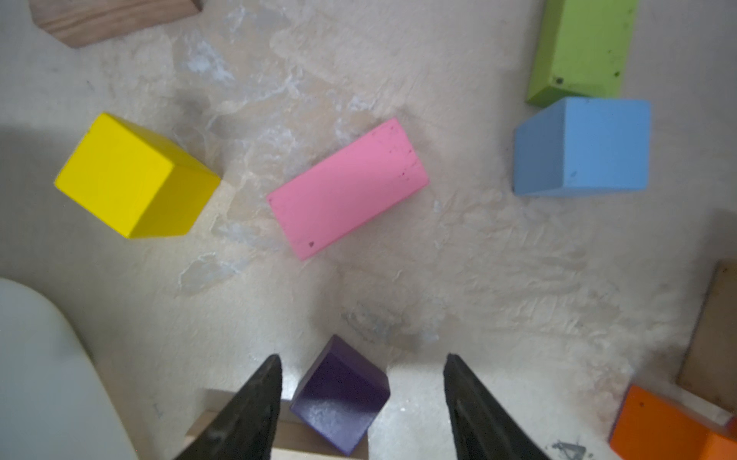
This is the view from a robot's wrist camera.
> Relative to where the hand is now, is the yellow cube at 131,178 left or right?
Easy: left.
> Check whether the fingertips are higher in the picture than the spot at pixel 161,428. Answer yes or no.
Yes.
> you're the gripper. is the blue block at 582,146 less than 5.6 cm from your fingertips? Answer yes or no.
no
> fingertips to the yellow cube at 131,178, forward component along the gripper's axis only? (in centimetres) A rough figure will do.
It's 2 cm.
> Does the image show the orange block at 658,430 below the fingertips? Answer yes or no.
Yes.
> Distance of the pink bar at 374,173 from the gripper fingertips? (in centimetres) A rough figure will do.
It measures 7 cm.
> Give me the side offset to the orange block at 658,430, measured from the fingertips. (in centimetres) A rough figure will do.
I'd say 12 cm to the right.
